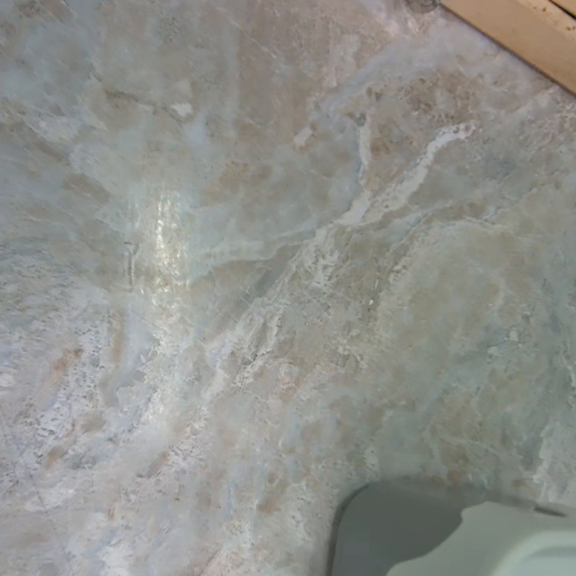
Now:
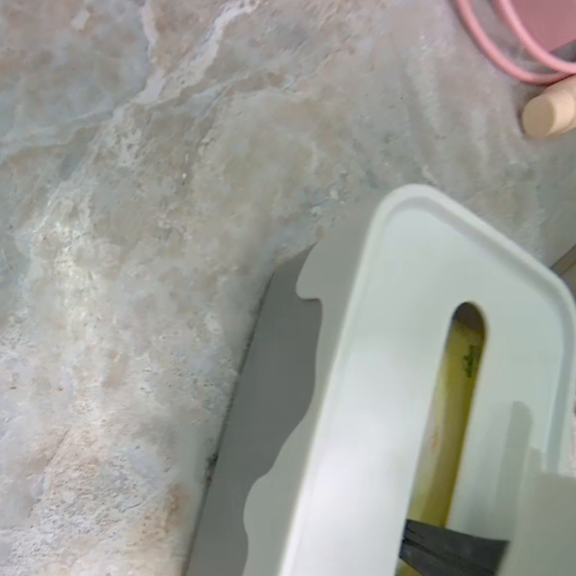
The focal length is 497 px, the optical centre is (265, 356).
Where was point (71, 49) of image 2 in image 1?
[288, 166]
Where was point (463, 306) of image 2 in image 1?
moved
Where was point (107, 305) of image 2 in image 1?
[277, 427]
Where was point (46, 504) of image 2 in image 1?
out of view
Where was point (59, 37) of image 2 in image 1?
[280, 153]
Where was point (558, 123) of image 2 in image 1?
out of view
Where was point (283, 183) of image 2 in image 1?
[464, 318]
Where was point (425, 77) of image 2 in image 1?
out of view
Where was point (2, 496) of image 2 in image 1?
out of view
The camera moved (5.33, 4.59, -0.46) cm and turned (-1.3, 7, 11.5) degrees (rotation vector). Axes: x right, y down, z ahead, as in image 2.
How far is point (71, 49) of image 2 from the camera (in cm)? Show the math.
Match in image 1: (288, 166)
Lens distortion: small, but non-square pixels can throw off triangulation
Estimated depth ≈ 21.9 cm
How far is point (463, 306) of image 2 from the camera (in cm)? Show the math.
Match in image 1: it moved, so can't triangulate
Estimated depth ≈ 21.6 cm
